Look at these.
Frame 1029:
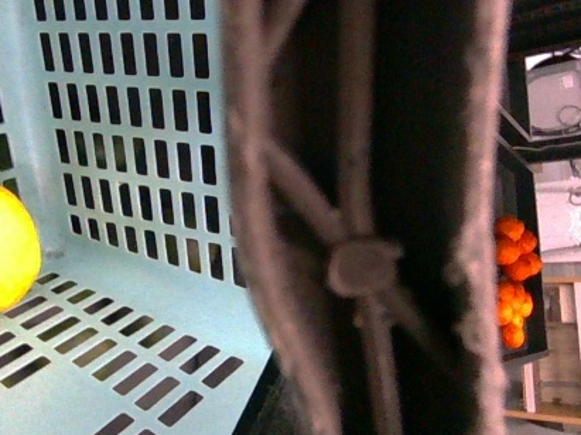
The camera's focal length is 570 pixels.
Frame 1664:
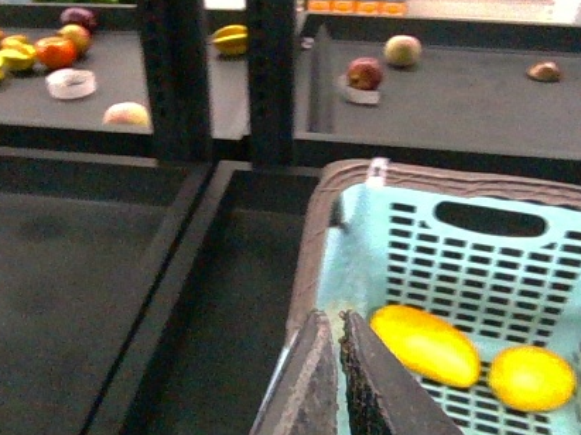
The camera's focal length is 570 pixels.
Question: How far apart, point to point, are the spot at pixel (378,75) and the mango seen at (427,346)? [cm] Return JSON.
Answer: {"result_cm": 80.4}

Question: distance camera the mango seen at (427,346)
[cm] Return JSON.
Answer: {"result_cm": 57.2}

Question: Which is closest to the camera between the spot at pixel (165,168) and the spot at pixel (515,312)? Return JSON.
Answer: {"result": "spot at pixel (515,312)"}

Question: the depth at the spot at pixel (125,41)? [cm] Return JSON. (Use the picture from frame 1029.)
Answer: {"result_cm": 28.0}

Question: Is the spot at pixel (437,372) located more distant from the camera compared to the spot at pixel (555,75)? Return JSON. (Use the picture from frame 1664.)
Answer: {"result": false}

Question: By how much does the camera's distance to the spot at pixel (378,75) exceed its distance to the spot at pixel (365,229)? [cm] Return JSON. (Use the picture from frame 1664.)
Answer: {"result_cm": 65.5}

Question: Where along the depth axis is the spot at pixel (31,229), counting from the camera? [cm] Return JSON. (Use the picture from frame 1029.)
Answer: {"result_cm": 28.3}

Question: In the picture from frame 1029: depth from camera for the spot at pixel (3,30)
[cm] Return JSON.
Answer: {"result_cm": 30.5}

